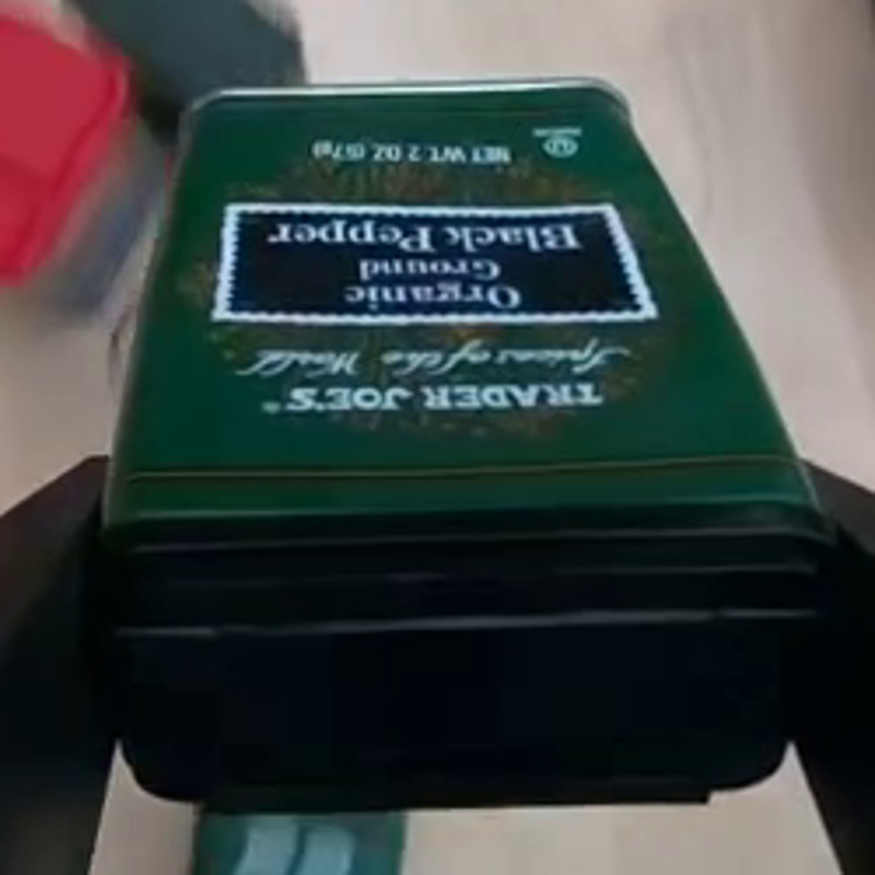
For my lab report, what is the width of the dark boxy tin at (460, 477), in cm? 5.2 cm.
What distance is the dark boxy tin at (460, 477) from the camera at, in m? 0.085 m.
